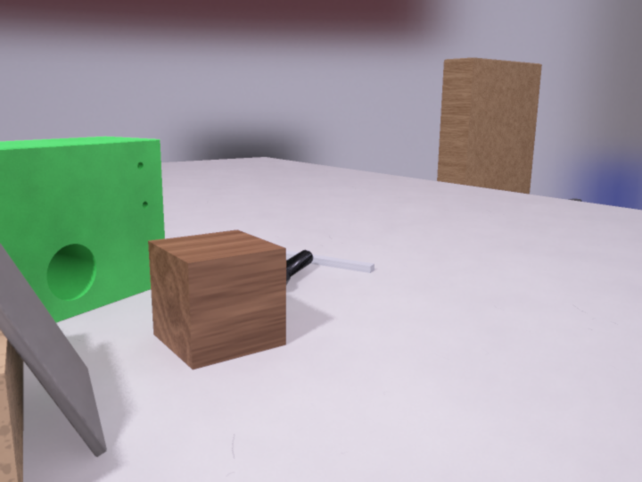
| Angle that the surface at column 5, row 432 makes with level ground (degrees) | 90° |
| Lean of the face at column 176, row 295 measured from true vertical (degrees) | 0° |
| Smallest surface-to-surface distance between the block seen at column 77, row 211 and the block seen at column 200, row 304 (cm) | 5.9 cm |
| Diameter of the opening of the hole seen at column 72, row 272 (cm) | 3.3 cm |
